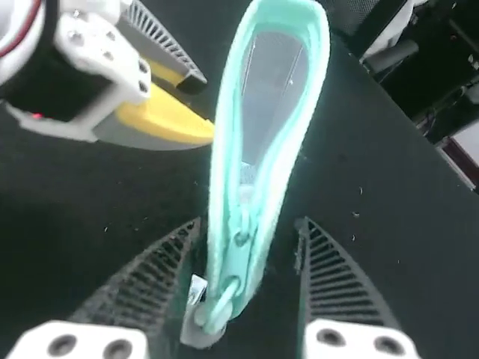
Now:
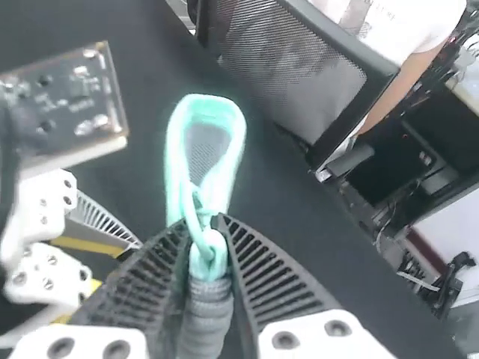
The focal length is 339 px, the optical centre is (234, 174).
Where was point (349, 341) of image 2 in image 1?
on the gripper
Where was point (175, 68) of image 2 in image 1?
out of view
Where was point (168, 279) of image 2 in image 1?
on the gripper
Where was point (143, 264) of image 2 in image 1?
on the gripper
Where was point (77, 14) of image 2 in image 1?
out of view
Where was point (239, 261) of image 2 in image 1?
on the gripper
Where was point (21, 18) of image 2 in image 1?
out of view
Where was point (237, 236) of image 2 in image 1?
on the gripper
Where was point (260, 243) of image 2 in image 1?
on the gripper
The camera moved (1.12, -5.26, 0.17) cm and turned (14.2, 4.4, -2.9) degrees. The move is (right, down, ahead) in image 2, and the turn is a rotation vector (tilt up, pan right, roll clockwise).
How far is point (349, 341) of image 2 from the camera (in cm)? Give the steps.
In image 1: it moves with the camera, so can't triangulate
Depth ≈ 7.6 cm
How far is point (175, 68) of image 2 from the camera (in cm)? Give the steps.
In image 1: out of view, so can't triangulate
Depth ≈ 54.8 cm
